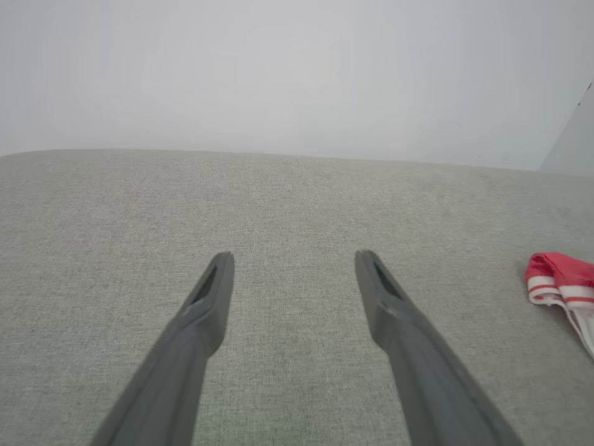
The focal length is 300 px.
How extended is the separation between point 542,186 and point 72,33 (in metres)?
0.697

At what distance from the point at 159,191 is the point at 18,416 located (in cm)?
20.6

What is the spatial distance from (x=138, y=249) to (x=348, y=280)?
0.164 meters

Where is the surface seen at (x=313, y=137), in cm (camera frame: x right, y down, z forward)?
(3.0, -16.4, 58.2)

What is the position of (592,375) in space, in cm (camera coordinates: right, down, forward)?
(19.1, 9.9, 19.3)

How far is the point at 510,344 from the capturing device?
0.204 m

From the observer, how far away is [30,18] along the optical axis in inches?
15.90

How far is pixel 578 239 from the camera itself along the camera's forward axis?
0.305 m

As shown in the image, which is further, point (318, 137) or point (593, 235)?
point (318, 137)

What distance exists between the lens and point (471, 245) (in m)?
0.277

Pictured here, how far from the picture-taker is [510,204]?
0.349 m

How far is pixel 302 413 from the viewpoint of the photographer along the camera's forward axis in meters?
0.163

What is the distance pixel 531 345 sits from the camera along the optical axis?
0.205 meters

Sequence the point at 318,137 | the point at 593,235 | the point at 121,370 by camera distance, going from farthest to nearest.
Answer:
the point at 318,137
the point at 593,235
the point at 121,370

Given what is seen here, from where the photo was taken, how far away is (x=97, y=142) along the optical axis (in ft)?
1.711

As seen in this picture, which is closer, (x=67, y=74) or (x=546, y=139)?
(x=67, y=74)

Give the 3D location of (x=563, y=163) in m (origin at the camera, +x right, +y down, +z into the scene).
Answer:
(0.640, -0.144, 0.720)

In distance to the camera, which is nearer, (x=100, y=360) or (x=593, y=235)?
(x=100, y=360)

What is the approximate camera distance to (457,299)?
22.7cm

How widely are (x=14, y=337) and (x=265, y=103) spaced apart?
462 millimetres

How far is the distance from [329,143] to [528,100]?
41.6 centimetres

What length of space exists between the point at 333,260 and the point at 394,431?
0.118m

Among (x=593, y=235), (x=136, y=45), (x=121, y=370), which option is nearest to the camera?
(x=121, y=370)
